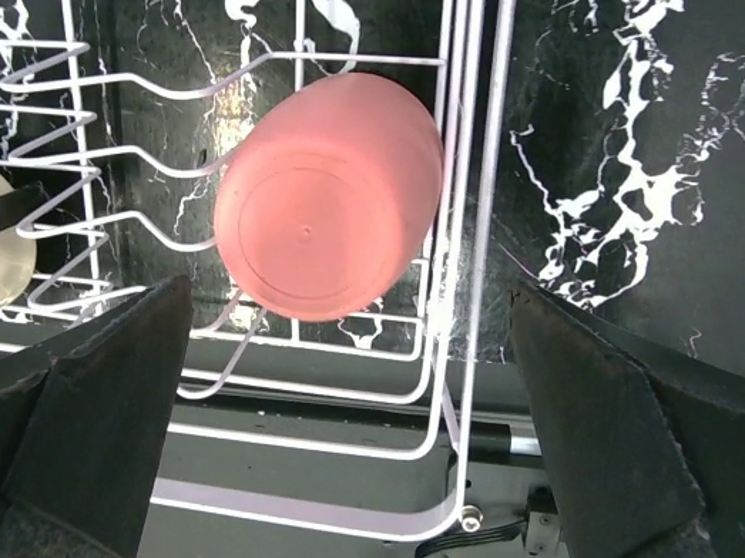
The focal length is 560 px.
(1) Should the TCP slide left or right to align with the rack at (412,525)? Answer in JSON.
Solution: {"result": "right"}
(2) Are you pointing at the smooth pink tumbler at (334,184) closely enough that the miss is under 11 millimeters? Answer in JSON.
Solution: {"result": false}
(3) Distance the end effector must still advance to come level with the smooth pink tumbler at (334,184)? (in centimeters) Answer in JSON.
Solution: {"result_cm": 1.8}
